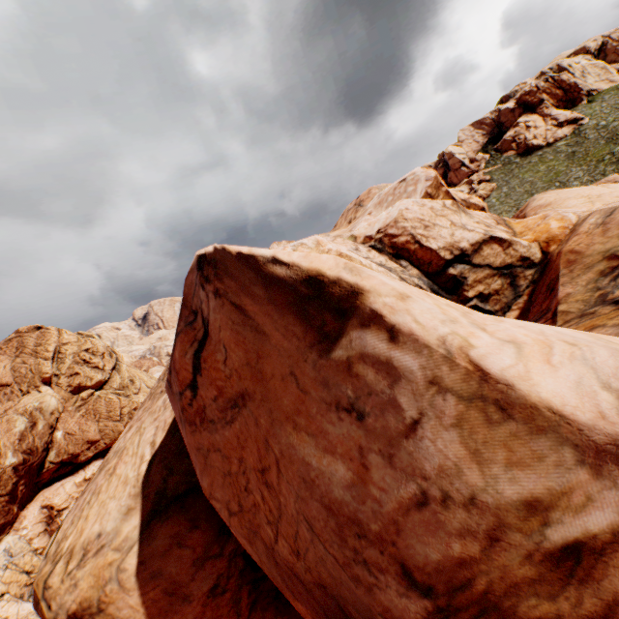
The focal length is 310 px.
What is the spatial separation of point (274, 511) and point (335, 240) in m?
14.0

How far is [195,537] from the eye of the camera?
914 centimetres

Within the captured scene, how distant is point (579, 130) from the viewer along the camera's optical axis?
204 ft

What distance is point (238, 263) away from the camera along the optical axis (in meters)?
5.27

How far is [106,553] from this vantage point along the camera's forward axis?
930 cm

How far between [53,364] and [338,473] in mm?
65690

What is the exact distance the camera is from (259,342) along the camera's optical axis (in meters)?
5.42

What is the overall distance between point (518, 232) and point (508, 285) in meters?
4.25

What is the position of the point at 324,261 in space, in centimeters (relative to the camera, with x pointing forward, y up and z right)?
(463, 72, 22)

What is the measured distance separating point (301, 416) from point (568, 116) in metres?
89.9

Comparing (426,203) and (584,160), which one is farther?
(584,160)

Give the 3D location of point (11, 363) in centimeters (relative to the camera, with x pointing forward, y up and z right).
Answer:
(4997, -867, -4817)

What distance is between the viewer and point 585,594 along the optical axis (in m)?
3.21

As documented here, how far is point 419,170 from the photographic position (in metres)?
21.6

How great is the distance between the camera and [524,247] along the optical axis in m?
15.9

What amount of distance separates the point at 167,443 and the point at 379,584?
913 cm

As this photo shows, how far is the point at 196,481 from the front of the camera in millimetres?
9773

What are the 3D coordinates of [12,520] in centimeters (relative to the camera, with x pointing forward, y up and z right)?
(4134, -2823, -3973)

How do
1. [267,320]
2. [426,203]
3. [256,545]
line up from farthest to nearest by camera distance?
1. [426,203]
2. [256,545]
3. [267,320]

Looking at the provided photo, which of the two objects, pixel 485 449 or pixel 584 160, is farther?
pixel 584 160

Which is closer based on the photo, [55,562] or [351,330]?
[351,330]

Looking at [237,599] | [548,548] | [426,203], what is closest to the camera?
[548,548]

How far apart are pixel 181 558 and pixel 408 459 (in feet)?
28.9
